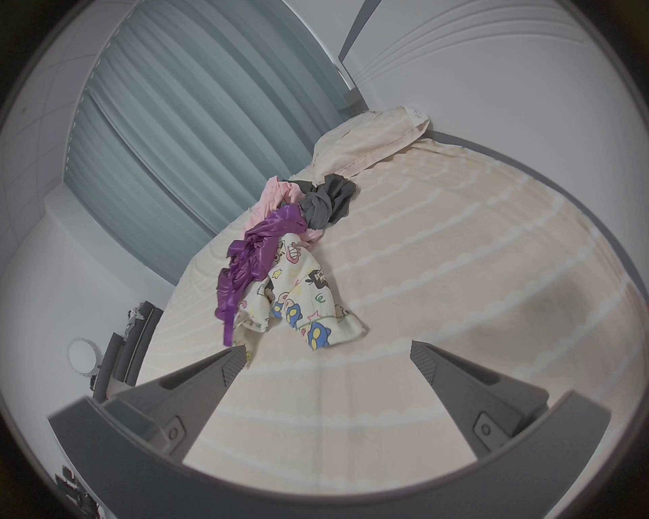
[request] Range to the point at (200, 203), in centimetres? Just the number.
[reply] 141.0
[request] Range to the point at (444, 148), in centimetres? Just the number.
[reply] 34.5
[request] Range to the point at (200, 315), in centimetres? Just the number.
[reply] 56.0
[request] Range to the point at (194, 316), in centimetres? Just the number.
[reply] 58.5
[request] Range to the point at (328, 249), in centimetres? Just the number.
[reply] 37.1
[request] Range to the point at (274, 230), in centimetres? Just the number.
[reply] 36.7
